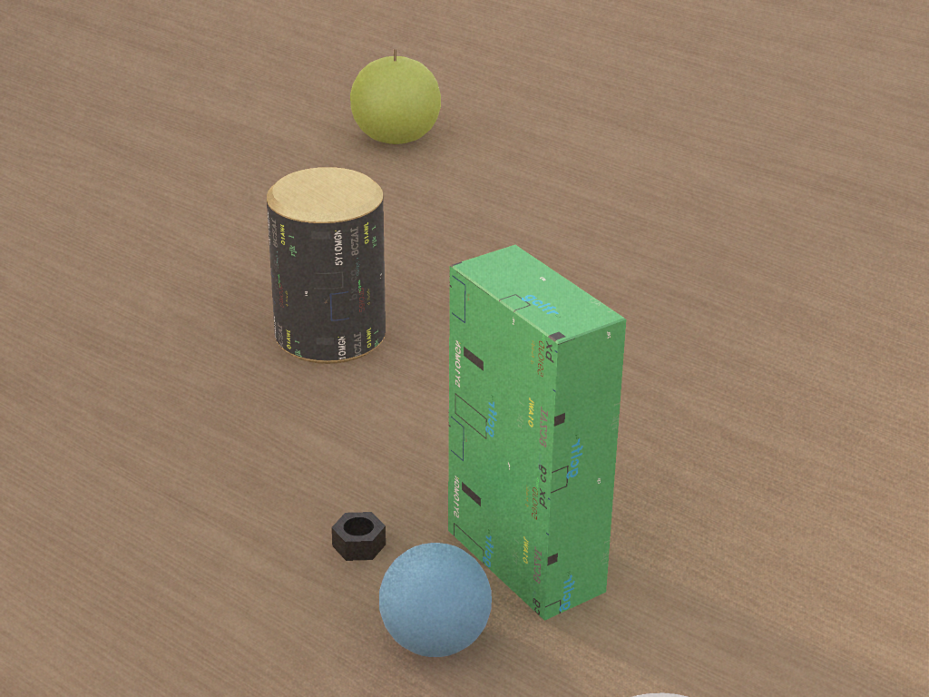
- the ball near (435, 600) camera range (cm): 77.5
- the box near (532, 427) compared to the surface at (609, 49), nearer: box near (532, 427)
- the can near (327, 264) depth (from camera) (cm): 100.0
